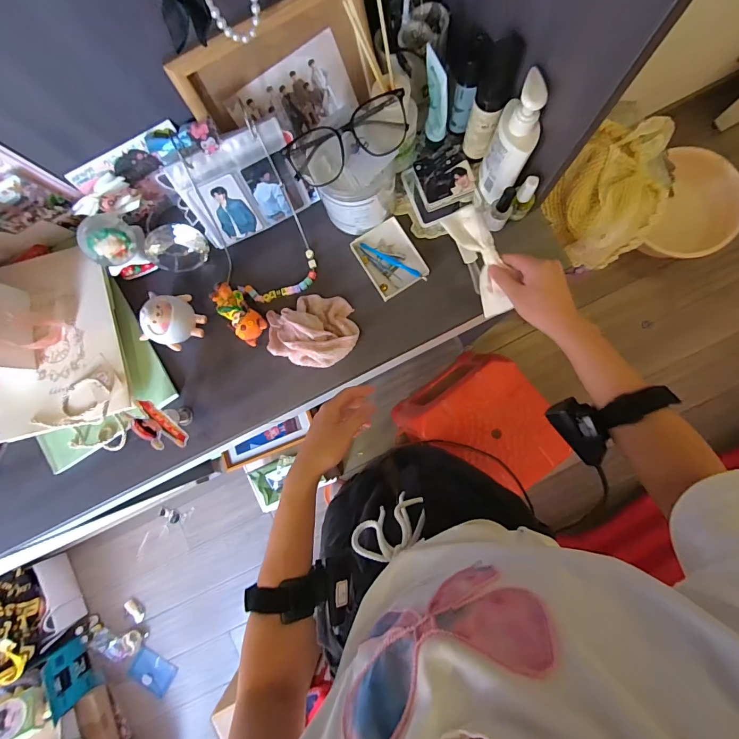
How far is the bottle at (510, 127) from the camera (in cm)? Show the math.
Edges: (542, 74), (488, 204)
Real size ≈ 16.5 cm
Size in pixels = sqrt((542 - 488)^2 + (204 - 74)^2) = 141 px
Focal length ≈ 390 px
Distance from the camera = focal length * real size / size in pixels = 390 * 16.5 / 141 = 45.6 cm
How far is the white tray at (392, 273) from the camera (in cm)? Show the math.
Edges: (371, 229), (408, 288)
Real size ≈ 9.5 cm
Size in pixels = sqrt((408 - 371)^2 + (288 - 229)^2) = 70 px
Distance from the camera = focal length * real size / size in pixels = 390 * 9.5 / 70 = 52.9 cm
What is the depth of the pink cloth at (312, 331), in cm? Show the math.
Edges: (267, 332), (359, 332)
Real size ≈ 12.4 cm
Size in pixels = 359 - 267 = 92 px
Distance from the camera = focal length * real size / size in pixels = 390 * 12.4 / 92 = 52.6 cm
